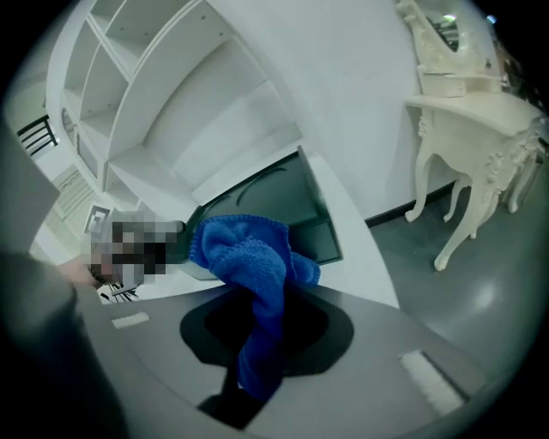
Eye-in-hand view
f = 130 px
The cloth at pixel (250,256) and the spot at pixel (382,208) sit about 98cm from each other.
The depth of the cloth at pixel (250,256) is 8cm.
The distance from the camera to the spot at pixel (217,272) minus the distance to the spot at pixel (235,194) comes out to -13cm.
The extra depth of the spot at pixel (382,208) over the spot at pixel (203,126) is 25cm.
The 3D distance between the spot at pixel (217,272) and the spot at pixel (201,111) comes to 66cm.
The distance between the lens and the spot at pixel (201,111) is 42cm.
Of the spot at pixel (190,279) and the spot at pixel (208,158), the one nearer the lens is the spot at pixel (190,279).
